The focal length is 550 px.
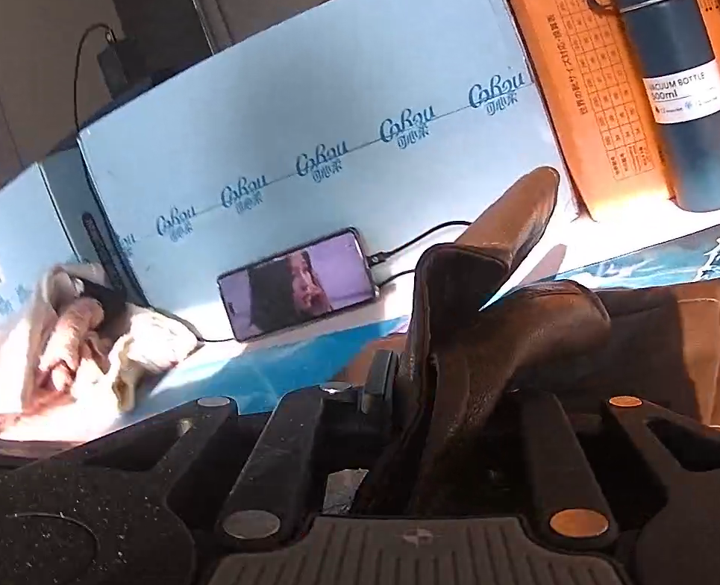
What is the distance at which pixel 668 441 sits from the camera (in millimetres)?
74

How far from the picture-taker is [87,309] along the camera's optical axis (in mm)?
546

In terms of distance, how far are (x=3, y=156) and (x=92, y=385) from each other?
2359 mm

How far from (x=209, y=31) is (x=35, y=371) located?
422.7 cm

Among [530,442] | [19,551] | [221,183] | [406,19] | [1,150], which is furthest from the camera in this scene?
[1,150]

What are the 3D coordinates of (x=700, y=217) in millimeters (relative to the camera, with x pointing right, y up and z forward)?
(259, 52, 365)

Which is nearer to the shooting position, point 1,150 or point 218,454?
point 218,454

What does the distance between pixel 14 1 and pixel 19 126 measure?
0.787 meters

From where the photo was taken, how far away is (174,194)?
546 millimetres

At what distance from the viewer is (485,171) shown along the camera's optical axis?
48.7 centimetres

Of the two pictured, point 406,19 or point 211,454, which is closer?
point 211,454

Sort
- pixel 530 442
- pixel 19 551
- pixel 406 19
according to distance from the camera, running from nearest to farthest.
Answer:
pixel 19 551, pixel 530 442, pixel 406 19

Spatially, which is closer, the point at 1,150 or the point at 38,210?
the point at 38,210

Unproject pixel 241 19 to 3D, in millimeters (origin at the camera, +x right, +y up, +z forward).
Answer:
(-981, 2115, 3956)

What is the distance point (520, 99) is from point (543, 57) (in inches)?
1.87

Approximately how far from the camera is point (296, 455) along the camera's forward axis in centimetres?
7.7

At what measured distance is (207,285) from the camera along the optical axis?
0.576 metres

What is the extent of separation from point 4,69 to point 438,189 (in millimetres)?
2794

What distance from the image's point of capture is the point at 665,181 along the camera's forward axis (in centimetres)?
42.8

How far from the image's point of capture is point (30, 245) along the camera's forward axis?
577mm

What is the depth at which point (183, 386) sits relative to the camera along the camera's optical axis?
1.716ft

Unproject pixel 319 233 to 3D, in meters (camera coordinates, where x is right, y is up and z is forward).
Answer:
(-0.039, 0.056, 0.533)

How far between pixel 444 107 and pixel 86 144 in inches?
15.14
